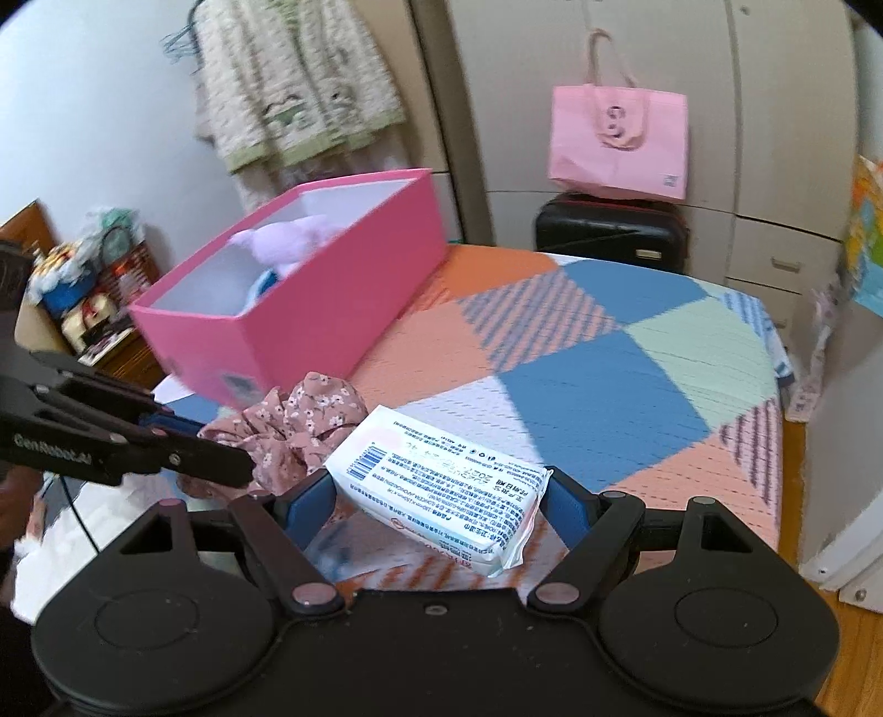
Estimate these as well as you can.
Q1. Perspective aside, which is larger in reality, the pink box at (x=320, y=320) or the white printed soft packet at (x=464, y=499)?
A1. pink box

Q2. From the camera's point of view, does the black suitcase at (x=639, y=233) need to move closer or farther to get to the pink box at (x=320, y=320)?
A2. closer

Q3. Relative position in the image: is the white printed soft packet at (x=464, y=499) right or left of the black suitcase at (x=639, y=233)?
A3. left

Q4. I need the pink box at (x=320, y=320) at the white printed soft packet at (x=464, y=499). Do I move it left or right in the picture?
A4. right

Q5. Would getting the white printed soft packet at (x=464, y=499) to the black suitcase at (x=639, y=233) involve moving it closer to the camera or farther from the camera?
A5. farther

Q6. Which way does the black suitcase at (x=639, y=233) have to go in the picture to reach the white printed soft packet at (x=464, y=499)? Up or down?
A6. down

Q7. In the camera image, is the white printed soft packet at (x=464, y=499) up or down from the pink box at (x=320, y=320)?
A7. down

